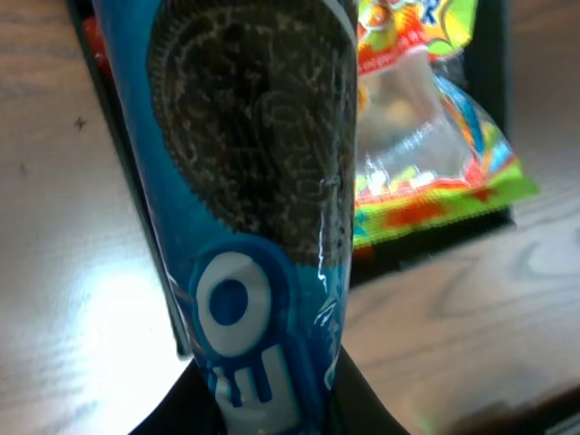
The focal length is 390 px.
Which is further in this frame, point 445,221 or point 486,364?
point 486,364

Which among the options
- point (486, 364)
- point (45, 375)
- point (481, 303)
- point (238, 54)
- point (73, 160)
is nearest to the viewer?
point (238, 54)

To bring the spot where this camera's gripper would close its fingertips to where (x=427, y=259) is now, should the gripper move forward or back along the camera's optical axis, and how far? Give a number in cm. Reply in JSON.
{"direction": "forward", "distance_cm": 11.9}

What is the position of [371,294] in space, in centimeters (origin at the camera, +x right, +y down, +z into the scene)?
(6.3, 5.9, 30.8)

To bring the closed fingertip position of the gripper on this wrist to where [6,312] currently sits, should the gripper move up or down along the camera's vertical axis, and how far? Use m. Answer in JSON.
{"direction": "down", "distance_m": 0.020}

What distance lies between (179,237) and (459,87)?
20.1cm

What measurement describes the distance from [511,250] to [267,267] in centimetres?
35.7

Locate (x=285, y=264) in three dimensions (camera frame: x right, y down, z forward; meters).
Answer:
(-0.001, 0.007, 0.061)

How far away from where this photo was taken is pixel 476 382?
384 millimetres

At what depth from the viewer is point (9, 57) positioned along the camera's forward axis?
183 millimetres

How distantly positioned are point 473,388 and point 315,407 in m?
0.383

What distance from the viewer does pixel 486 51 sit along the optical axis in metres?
0.206

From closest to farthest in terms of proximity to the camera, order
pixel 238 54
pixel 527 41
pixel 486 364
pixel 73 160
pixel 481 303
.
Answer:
pixel 238 54 < pixel 73 160 < pixel 527 41 < pixel 481 303 < pixel 486 364

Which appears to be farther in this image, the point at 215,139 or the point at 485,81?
the point at 485,81

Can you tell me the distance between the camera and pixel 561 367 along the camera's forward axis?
0.433 metres

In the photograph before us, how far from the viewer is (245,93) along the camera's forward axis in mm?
55

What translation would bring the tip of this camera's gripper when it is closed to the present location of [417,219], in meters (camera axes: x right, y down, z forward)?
(0.070, -0.033, 0.106)

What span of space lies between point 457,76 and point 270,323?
19.7 centimetres

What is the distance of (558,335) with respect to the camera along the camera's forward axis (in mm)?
416

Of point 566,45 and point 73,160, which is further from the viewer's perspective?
point 566,45

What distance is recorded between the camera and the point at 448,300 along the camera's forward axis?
34.2 centimetres

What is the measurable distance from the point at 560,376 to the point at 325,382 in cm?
48.6

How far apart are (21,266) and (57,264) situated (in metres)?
0.018

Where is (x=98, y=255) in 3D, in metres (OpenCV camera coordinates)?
(-0.112, 0.022, 0.222)

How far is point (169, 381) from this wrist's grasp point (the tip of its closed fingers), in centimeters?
19.8

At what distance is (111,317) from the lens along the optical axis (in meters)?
0.234

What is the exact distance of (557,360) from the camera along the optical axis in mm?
427
